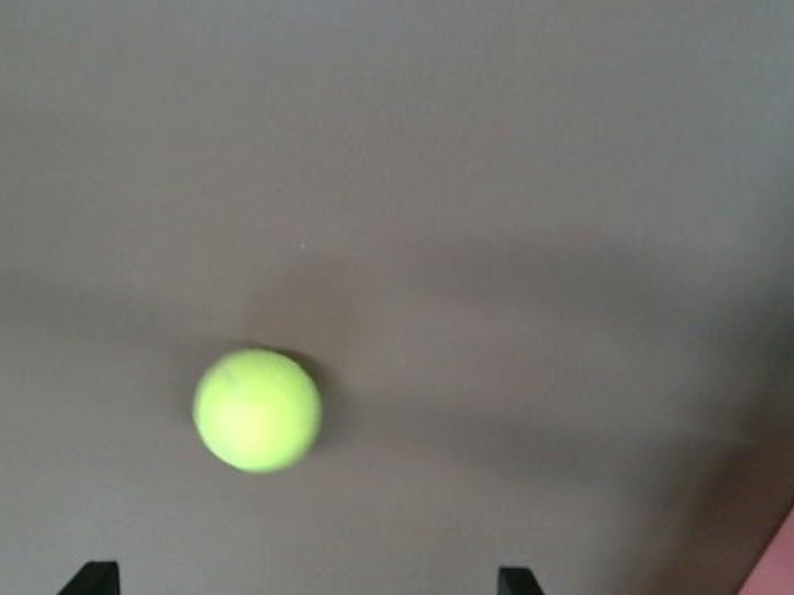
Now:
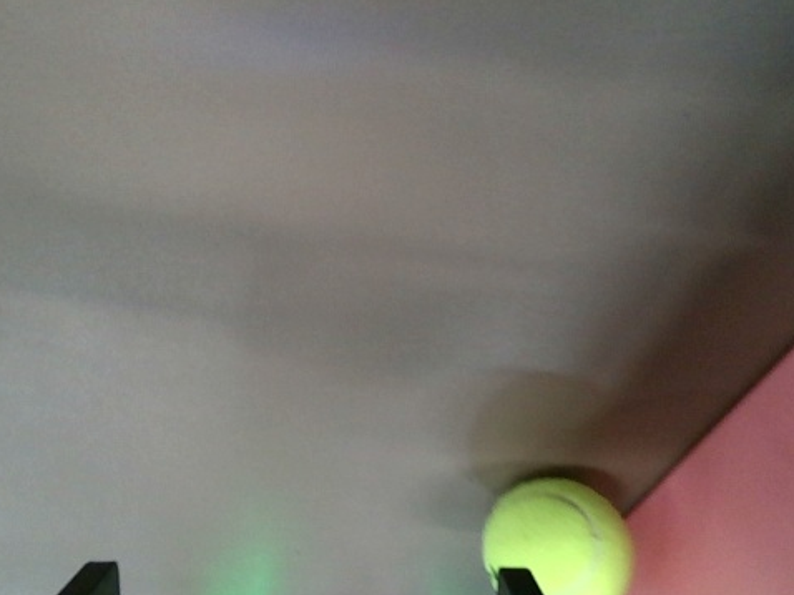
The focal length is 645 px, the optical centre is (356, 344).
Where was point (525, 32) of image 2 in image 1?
[622, 326]
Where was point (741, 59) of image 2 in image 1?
[725, 343]
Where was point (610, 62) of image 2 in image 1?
[662, 341]
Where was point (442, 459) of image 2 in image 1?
[562, 587]
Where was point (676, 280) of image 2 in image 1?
[709, 459]
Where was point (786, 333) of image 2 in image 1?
[784, 500]
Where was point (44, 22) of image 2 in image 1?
[404, 308]
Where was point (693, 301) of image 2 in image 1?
[721, 474]
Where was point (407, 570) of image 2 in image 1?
out of view
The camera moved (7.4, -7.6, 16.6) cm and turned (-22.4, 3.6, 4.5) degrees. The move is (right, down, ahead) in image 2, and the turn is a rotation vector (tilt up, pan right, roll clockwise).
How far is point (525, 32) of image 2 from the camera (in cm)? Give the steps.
Match in image 1: (622, 326)
Lens distortion: small
With the camera's turn undone = (622, 326) rotated by (22.4, -3.6, -4.5) degrees = (586, 39)
Disparity in x = 586 - 525 = 61 px
Pixels from centre = 586 - 356 = 230 px
Depth = (focal length * move right - pixels from centre * move ahead) / disparity = (645 * 7.4 - 230 * 16.6) / 61 = (4773 - 3818) / 61 = 955 / 61 = 15.7 cm
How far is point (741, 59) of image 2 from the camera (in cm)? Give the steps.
Match in image 1: (725, 343)
Lens distortion: small
With the camera's turn undone = (725, 343) rotated by (22.4, -3.6, -4.5) degrees = (691, 52)
Disparity in x = 691 - 741 = -50 px
Pixels from centre = 691 - 356 = 335 px
Depth = (focal length * move right - pixels from centre * move ahead) / disparity = (645 * 7.4 - 335 * 16.6) / (-50) = (4773 - 5561) / (-50) = -788 / (-50) = 15.8 cm
